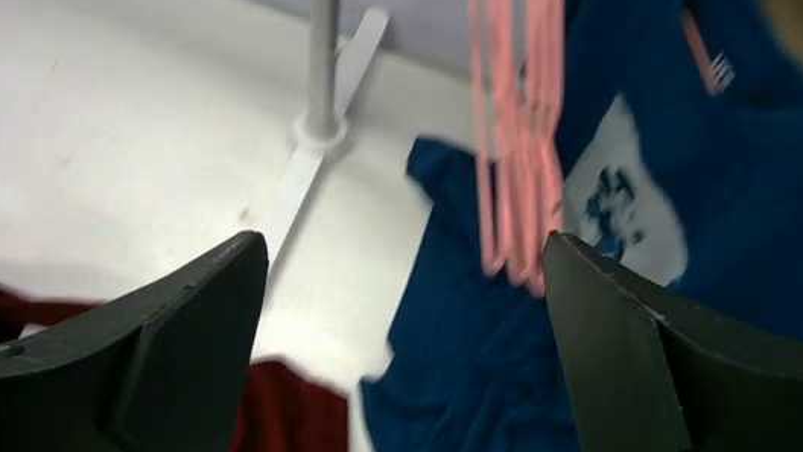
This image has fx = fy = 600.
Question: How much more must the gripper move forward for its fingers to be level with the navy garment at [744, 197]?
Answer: Around 4.9 inches

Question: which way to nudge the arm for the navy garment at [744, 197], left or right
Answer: Right

